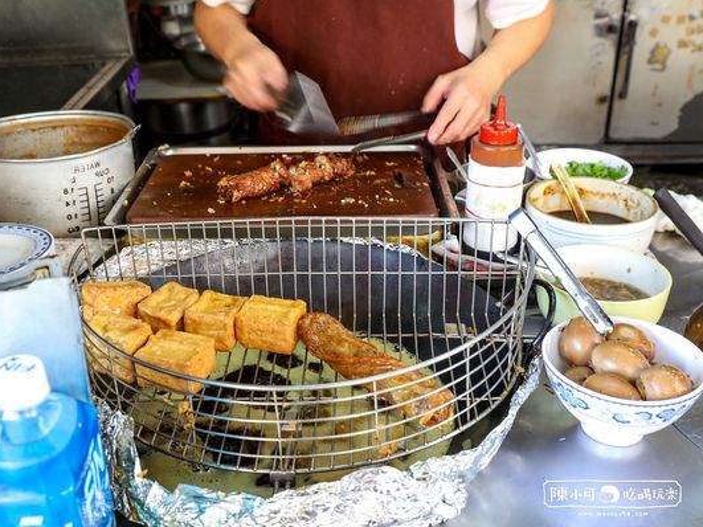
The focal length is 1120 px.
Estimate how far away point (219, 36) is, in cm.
182.8
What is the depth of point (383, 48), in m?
1.799
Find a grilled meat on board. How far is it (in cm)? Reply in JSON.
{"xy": [285, 176], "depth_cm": 158.6}
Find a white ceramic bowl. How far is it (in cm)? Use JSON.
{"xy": [595, 203], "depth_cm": 150.0}
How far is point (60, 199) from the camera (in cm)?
148.6
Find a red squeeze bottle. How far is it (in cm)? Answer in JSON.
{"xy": [494, 183], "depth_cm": 139.2}
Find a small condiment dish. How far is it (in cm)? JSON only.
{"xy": [610, 272], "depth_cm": 136.1}
